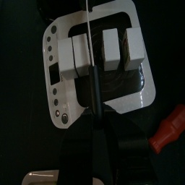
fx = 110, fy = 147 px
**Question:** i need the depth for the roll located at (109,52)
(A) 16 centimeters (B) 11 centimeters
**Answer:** A

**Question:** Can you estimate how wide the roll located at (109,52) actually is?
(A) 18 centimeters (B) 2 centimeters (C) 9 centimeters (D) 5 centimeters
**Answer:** B

